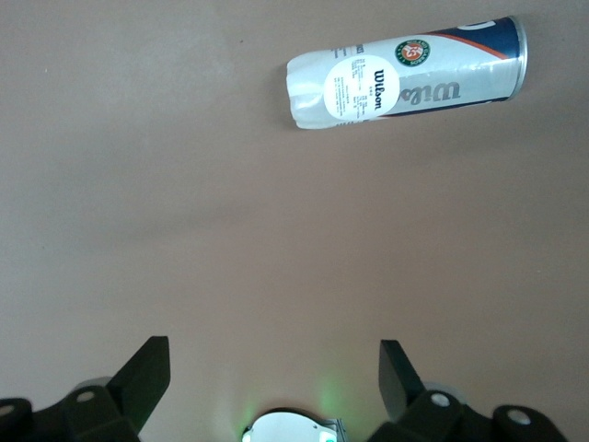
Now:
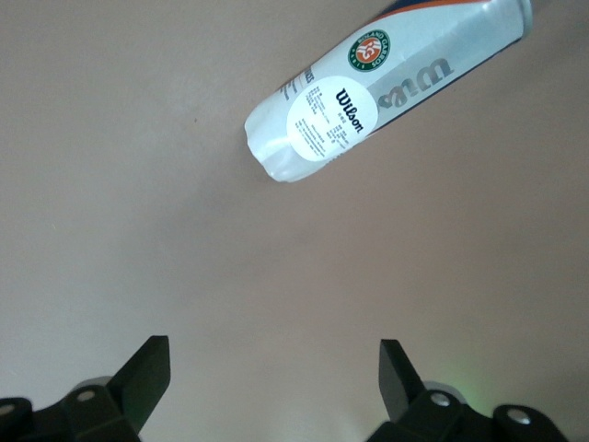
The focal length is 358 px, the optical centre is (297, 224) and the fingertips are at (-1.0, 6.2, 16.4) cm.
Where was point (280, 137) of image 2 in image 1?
[317, 83]
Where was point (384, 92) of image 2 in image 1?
[409, 87]
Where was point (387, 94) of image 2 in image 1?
[410, 90]
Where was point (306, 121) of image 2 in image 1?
[343, 80]
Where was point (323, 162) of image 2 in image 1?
[337, 121]
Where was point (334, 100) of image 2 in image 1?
[372, 75]
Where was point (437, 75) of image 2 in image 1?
[448, 94]
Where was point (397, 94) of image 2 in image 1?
[416, 93]
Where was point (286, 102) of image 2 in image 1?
[334, 59]
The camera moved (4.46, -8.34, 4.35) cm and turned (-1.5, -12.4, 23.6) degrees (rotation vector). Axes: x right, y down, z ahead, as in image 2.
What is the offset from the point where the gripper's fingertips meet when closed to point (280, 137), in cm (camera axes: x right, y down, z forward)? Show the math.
Match in image 1: (317, 83)
Lens distortion: small
Without the rotation = (317, 83) rotated by (1.5, 12.4, -23.6) degrees = (332, 58)
Parallax in y = 58 − 137 = -79 px
Pixels from centre = 58 − 224 = -166 px
Depth = (focal length × move down − pixels from centre × move ahead) / parallax = (358 × (-8.34) − (-166) × 4.35) / (-79) = (-2985.72 − (-722.1)) / (-79) = -2263.62 / (-79) = 28.7 cm
Right of the camera = (x − centre x) × depth / focal length = (280 − 297) × 28.7 / 358 = -1.4 cm
Down from the camera = (y − centre y) × depth / focal length = (137 − 224) × 28.7 / 358 = -7.0 cm
From the fingertips = (right, down, depth) − fingertips = (-1.4, -7.0, 28.7) − (-1.0, 6.2, 16.4) = (-0.4, -13.2, 12.3) cm
Between the fingers? no
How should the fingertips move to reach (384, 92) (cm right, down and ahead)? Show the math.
Match in image 1: (409, 87)
Lens distortion: small
Without the rotation = (409, 87) rotated by (1.5, 12.4, -23.6) degrees = (426, 12)
Parallax in y = 12 − 92 = -80 px
Pixels from centre = 12 − 224 = -212 px
Depth = (focal length × move down − pixels from centre × move ahead) / parallax = (358 × (-8.34) − (-212) × 4.35) / (-80) = (-2985.72 − (-922.2)) / (-80) = -2063.52 / (-80) = 25.8 cm
Right of the camera = (x − centre x) × depth / focal length = (384 − 297) × 25.8 / 358 = 6.3 cm
Down from the camera = (y − centre y) × depth / focal length = (92 − 224) × 25.8 / 358 = -9.5 cm
From the fingertips = (right, down, depth) − fingertips = (6.3, -9.5, 25.8) − (-1.0, 6.2, 16.4) = (7.3, -15.7, 9.4) cm
Between the fingers? no
